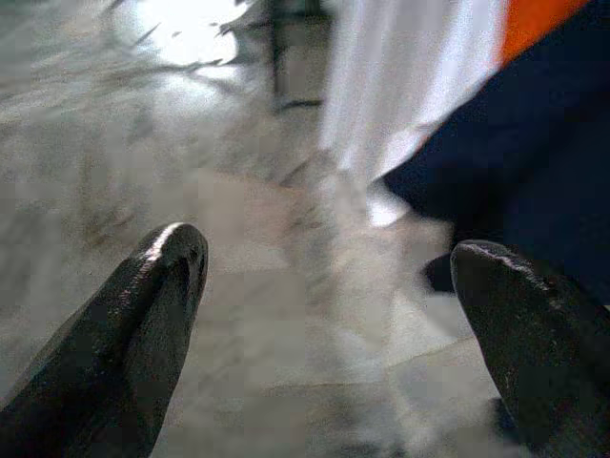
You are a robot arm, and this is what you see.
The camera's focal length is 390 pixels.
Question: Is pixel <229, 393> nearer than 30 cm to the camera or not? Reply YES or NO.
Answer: NO.

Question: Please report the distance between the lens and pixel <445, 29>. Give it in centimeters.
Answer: 66.6

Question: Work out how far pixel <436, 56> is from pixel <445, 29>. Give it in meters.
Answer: 0.048

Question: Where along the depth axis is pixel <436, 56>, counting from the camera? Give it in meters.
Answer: 0.700

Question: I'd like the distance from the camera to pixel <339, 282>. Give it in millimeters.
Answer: 912

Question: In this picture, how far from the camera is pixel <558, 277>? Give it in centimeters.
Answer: 7.3

